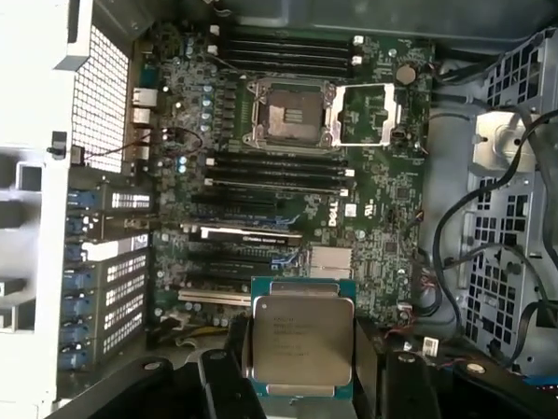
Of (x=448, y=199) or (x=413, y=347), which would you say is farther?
(x=448, y=199)

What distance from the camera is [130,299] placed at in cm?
34.9

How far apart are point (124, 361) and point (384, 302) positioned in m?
0.262

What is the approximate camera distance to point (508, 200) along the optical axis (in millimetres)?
348

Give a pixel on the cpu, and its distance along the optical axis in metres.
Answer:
(301,338), 0.156 metres

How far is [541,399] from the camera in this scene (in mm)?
90

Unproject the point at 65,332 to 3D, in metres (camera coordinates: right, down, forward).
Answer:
(-0.156, 0.090, 0.263)

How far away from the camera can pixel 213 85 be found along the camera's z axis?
392 mm

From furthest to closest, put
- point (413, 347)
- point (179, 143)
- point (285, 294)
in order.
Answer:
1. point (179, 143)
2. point (413, 347)
3. point (285, 294)

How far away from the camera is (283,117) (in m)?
0.390

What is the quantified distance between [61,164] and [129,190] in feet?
0.292

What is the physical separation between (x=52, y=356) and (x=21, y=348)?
0.786 feet

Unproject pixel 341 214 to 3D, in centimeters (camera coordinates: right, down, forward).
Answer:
(6.7, 0.5, 39.3)

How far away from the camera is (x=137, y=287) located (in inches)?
14.39

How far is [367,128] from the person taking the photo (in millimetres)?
392

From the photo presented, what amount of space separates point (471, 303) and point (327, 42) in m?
0.316

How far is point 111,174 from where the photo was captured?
33.4 centimetres

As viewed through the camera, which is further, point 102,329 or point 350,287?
point 102,329
